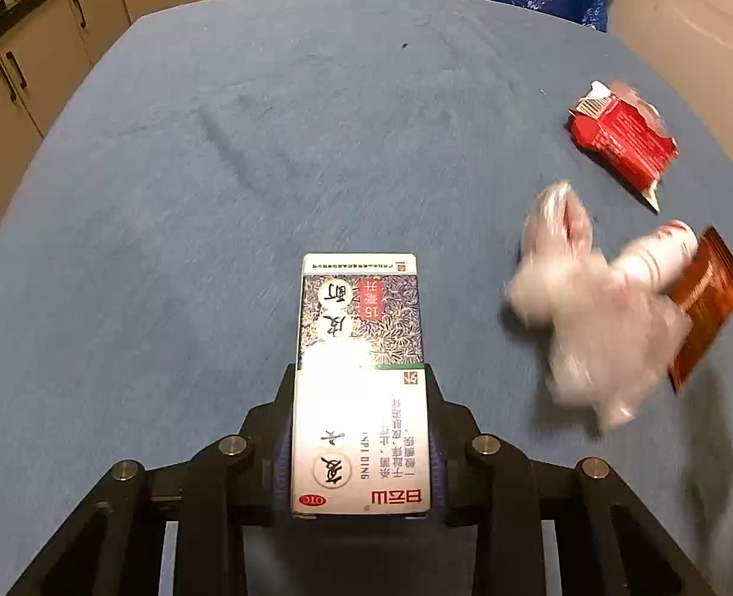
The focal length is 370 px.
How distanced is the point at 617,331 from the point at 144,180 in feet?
0.738

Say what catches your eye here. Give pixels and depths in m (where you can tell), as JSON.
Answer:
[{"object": "white-and-green medicine box", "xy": [362, 354], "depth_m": 0.096}, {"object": "brown sachet", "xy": [706, 300]}, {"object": "torn red packet", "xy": [623, 136]}, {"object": "blue-covered table", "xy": [242, 151], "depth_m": 0.178}]

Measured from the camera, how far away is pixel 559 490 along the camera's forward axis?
6.7 centimetres

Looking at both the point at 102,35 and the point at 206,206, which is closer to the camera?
the point at 206,206

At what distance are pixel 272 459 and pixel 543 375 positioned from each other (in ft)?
0.361

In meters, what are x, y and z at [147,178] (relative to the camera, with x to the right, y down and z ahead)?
(-0.119, -0.063, 0.166)

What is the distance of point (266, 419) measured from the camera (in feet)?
0.288

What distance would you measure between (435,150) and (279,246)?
101 millimetres

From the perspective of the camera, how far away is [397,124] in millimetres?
196

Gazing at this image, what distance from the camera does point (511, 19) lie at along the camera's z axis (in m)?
0.311

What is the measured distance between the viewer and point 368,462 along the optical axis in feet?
0.271

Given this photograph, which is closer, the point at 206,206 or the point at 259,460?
the point at 259,460

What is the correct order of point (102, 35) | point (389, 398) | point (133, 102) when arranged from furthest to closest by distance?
point (102, 35) > point (133, 102) > point (389, 398)

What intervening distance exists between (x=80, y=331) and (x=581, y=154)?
30.2 centimetres

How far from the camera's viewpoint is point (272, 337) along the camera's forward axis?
5.33 inches

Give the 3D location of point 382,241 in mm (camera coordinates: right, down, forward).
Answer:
(7, -25, 158)

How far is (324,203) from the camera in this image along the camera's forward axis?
0.166m

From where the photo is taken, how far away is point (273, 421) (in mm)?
87
